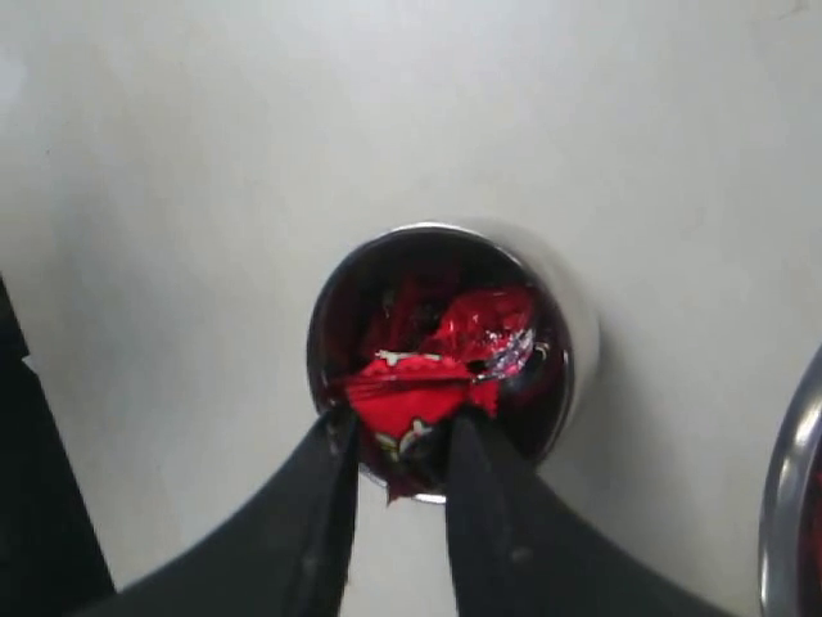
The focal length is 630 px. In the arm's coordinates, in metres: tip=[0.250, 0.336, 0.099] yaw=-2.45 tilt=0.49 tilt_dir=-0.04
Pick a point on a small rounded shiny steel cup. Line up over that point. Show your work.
Small rounded shiny steel cup: at (504, 250)
Going straight down, the gripper lands at: (406, 449)
Error right in the picture: about 0.011 m
Error up in the picture: about 0.039 m
Picture right, in the arm's axes = (cos(yaw), sin(yaw)) = (cos(-2.45), sin(-2.45)) = (-0.770, -0.638)
Picture up, in the arm's axes = (-sin(yaw), cos(yaw)) = (0.638, -0.770)
Move = error right * picture right + error up * picture up = 0.011 * (-0.770, -0.638) + 0.039 * (0.638, -0.770) = (0.016, -0.037) m
Goal = tip + move = (0.250, 0.336) + (0.016, -0.037) = (0.266, 0.299) m
Length of the move = sqrt(0.016^2 + (-0.037)^2) = 0.040 m
Lined up before moving (within 0.02 m)? 0.040 >= 0.02, so no
